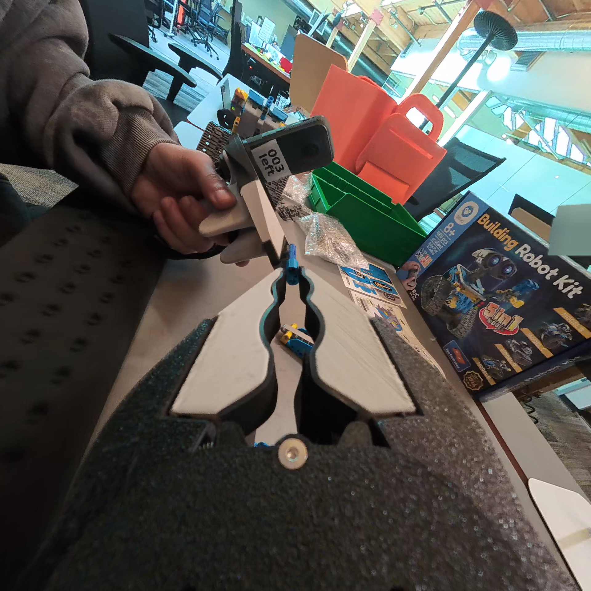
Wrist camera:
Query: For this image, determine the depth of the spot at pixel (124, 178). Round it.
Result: Around 23 cm.
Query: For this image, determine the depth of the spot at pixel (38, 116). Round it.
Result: Around 22 cm.
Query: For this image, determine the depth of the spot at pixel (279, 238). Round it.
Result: Around 17 cm.
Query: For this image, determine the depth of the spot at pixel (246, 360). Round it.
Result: Around 8 cm.
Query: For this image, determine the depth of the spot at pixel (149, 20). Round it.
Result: Around 284 cm.
